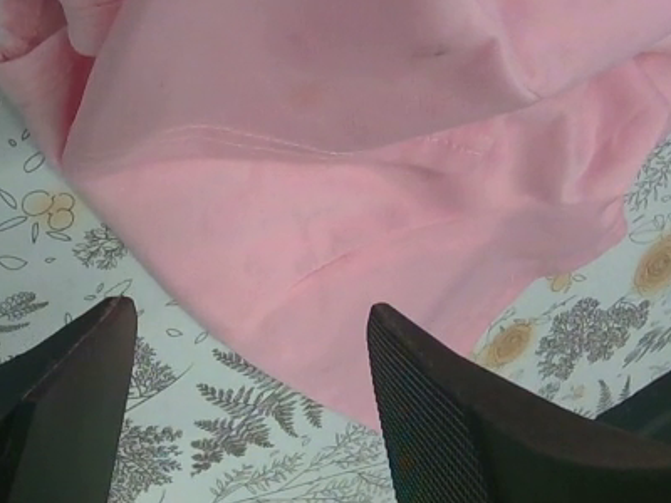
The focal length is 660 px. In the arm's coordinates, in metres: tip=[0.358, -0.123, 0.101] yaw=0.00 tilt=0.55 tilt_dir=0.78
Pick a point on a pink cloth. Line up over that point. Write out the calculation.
Pink cloth: pixel (344, 67)
Where the gripper would land: (146, 176)
Gap right in the picture ≈ 0.048 m
Gap up in the picture ≈ 0.041 m
Picture right, in the arm's axes = (cos(yaw), sin(yaw)) = (cos(0.00), sin(0.00)) = (1.000, 0.000)
Picture up, in the arm's axes = (-sin(yaw), cos(yaw)) = (0.000, 1.000)
Move = gap right × picture right + gap up × picture up = 0.048 × (1.000, 0.000) + 0.041 × (0.000, 1.000) = (0.048, 0.041) m
New position = tip + move = (0.358, -0.123) + (0.048, 0.041) = (0.406, -0.082) m
Length of the move = √(0.048² + 0.041²) = 0.063 m
Already lined up (within 0.02 m)? 0.063 ≥ 0.02, so no
